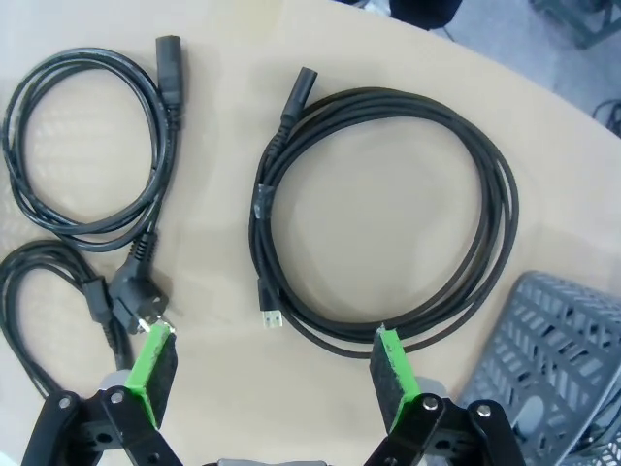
Can you tell me whether the spot at (518, 279) or the spot at (153, 146) is closer to the camera?
spot at (153, 146)
Estimate the distance between the camera and the spot at (459, 335). [meters]
0.239
Can you tell how far the spot at (592, 91) is from the camera? [meters]
0.927
Can you estimate how far the spot at (518, 279) is from the spot at (292, 131)? [meters]
0.191
